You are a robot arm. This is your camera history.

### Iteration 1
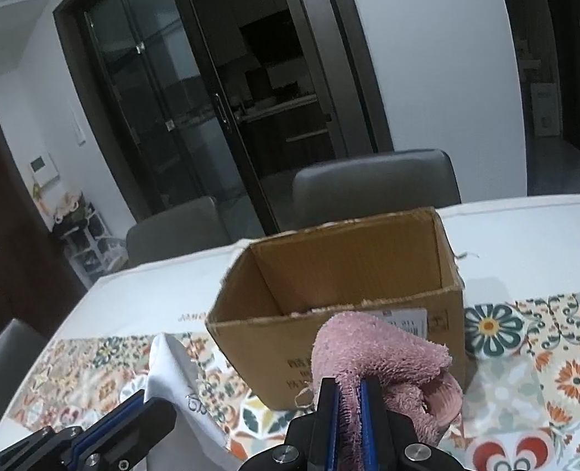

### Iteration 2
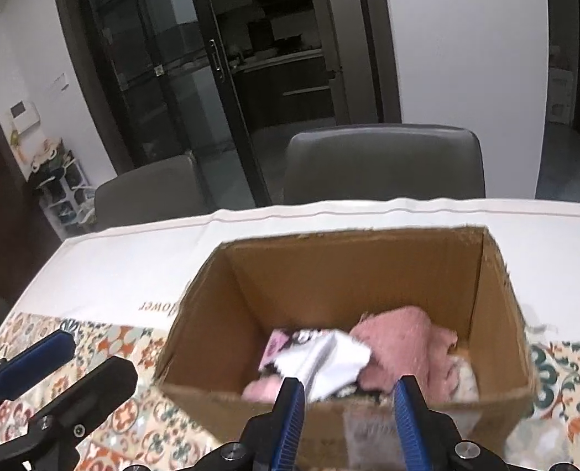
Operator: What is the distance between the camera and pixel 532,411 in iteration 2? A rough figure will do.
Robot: It's roughly 0.22 m from the lens.
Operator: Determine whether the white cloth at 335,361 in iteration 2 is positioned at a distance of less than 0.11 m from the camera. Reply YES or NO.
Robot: NO
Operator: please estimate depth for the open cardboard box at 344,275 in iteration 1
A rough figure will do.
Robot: The camera is 0.41 m from the open cardboard box at 344,275 in iteration 1.
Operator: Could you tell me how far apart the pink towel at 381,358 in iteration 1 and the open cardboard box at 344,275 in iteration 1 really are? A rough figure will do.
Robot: Somewhere around 0.30 m.
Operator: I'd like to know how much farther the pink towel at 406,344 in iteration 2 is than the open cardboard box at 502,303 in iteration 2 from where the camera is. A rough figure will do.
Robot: Something like 0.06 m.
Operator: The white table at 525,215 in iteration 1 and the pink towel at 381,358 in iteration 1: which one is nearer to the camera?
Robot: That would be the pink towel.
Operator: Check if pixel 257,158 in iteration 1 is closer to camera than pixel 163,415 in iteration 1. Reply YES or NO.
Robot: NO
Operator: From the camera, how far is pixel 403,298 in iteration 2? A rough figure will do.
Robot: Roughly 0.29 m from the viewpoint.
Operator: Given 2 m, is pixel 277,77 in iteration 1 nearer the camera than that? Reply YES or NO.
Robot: NO
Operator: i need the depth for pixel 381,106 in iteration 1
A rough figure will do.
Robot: I'd say 1.31 m.
